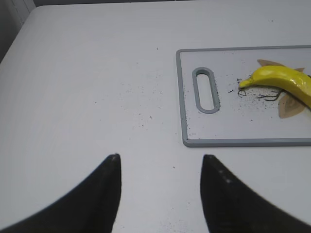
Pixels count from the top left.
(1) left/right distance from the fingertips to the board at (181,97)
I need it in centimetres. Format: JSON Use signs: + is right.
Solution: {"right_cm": 4.0}
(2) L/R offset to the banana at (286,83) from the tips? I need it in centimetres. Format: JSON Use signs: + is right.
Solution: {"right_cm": 21.6}
